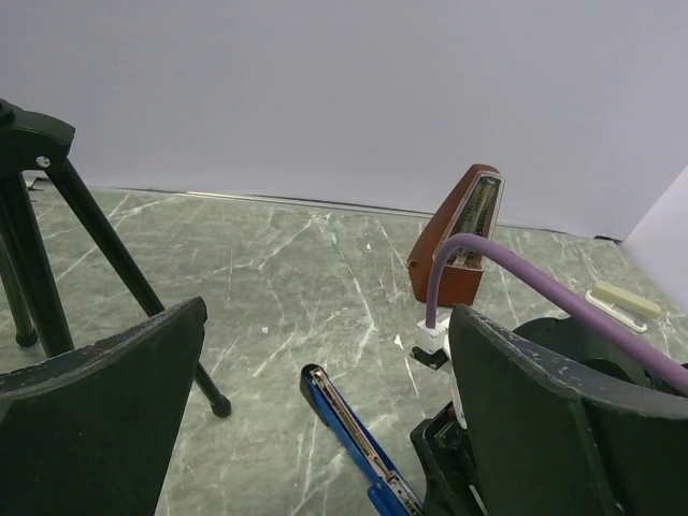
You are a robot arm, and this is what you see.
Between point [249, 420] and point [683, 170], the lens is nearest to point [249, 420].
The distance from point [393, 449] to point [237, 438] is 0.165 meters.
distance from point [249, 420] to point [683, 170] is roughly 0.957 meters
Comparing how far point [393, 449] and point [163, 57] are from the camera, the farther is point [163, 57].
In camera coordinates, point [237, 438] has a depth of 0.420 meters.
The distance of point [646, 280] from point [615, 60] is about 0.432 meters.
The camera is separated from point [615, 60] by 0.685 meters.
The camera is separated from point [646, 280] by 0.841 meters.
